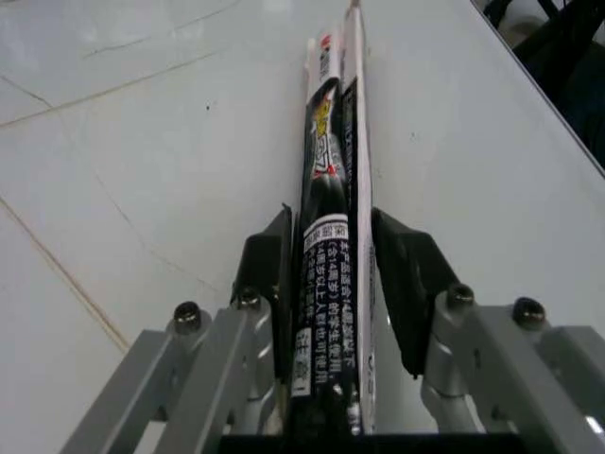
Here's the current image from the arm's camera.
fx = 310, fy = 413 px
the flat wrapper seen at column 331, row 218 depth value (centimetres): 12.4
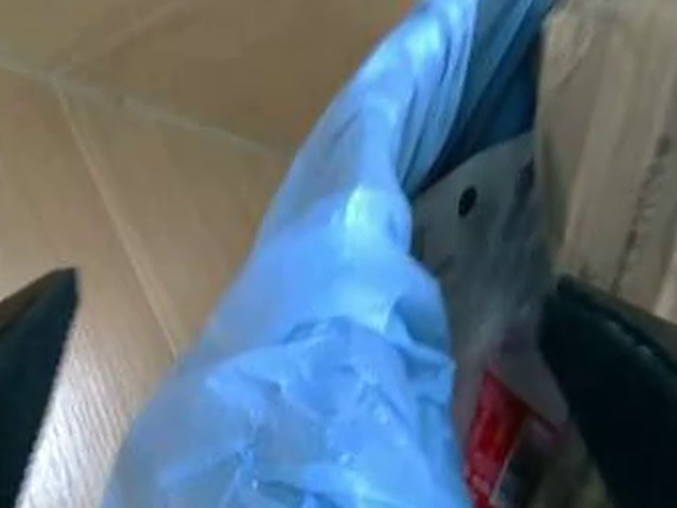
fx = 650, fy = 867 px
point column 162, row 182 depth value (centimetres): 40.1
